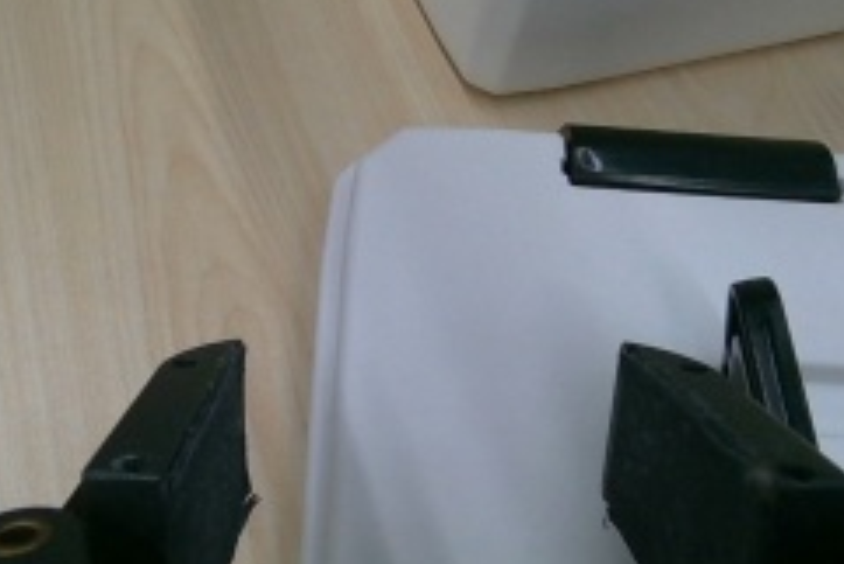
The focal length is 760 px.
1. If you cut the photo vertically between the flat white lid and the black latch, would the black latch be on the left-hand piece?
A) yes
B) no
B)
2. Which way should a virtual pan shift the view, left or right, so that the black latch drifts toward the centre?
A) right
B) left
A)
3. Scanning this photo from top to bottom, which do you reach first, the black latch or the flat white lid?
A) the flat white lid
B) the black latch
B)
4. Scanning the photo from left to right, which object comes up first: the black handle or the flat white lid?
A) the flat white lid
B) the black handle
A)
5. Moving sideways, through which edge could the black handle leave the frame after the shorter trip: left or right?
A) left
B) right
B)
